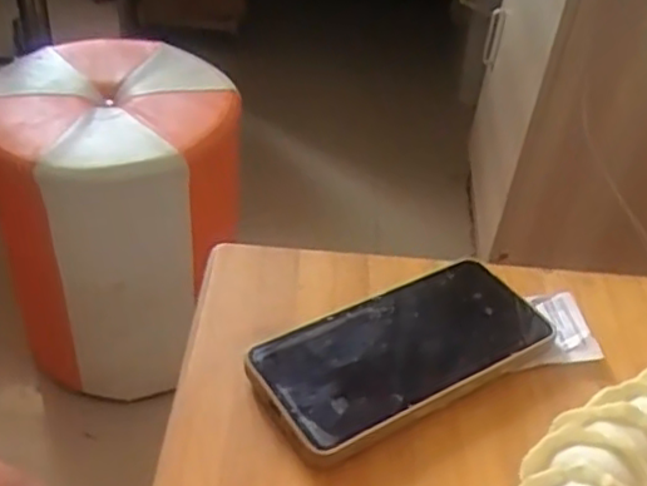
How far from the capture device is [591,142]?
101.3 centimetres

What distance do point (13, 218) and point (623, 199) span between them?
32.22 inches

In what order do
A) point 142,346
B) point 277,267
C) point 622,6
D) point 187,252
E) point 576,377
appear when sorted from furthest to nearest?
point 142,346 > point 187,252 > point 622,6 > point 277,267 > point 576,377

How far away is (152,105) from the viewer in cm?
96.3

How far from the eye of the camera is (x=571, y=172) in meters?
1.046

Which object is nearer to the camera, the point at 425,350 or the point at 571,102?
the point at 425,350

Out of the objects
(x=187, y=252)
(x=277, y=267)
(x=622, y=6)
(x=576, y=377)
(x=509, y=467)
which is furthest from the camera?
(x=187, y=252)

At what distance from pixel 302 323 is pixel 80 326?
2.533 ft

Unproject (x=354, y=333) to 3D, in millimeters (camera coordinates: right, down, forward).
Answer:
(17, 49, 425)

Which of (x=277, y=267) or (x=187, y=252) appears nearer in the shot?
(x=277, y=267)

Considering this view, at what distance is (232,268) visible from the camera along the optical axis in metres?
0.479

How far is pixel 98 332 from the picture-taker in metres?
1.136

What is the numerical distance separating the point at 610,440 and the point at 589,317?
0.122 meters

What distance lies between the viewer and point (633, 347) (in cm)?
46.1

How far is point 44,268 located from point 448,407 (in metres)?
0.791

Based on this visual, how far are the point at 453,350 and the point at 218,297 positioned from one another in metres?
0.139

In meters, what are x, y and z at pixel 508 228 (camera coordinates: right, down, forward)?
(0.267, -0.021, 1.113)

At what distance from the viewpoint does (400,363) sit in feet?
1.339

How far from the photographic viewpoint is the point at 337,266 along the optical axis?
0.484 m

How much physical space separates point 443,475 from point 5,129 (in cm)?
71.6

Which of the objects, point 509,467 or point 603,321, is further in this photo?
point 603,321

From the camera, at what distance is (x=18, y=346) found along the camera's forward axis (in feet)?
4.691

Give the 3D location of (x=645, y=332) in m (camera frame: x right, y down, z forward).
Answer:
(0.197, 0.055, 0.469)
